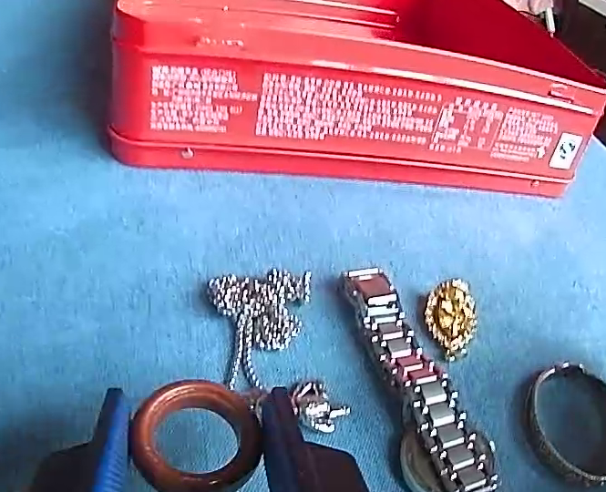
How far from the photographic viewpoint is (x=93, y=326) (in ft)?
0.533

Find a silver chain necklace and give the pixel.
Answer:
[261,314]

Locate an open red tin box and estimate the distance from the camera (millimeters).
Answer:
(343,96), 224 millimeters

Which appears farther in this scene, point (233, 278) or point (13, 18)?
point (13, 18)

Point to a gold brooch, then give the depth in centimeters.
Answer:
[449,314], 19.3 centimeters

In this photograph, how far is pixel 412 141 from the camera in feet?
0.804

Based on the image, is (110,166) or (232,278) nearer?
(232,278)

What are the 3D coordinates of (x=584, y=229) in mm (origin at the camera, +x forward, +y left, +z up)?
(272, -151, 9)

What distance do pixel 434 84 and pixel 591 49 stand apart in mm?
2093

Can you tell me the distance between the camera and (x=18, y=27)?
1.055 feet

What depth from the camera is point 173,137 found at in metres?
0.221

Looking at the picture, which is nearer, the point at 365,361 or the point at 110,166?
the point at 365,361

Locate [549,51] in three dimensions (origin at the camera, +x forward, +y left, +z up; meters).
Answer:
(0.300, -0.152, 0.115)

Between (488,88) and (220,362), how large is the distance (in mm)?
165

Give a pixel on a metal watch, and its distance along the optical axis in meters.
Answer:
(425,396), 0.157 meters

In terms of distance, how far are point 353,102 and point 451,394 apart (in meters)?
0.124

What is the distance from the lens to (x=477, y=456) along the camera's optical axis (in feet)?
0.484

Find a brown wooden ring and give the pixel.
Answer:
(197,439)

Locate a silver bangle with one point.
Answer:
[584, 424]

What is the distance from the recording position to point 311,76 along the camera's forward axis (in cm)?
21.5

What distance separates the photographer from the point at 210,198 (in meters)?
0.221

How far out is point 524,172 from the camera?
0.270m

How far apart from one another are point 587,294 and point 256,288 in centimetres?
15.4
